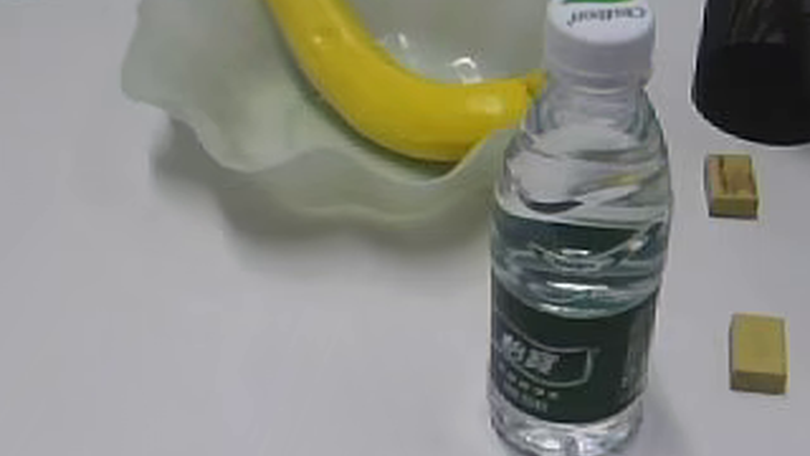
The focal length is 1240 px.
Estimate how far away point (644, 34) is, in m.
0.347
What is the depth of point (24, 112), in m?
0.583
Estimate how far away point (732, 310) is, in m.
0.517
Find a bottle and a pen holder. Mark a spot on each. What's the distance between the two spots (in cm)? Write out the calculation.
Bottle: at (583, 191), depth ~ 37.0 cm
Pen holder: at (791, 3), depth ~ 54.9 cm
Gap across the image ~ 14.6 cm
Depth gap = 54.9 - 37.0 = 17.9 cm
Straight-line distance = sqrt(gap across the image**2 + depth gap**2) = sqrt(14.6**2 + 17.9**2) = 23.1 cm
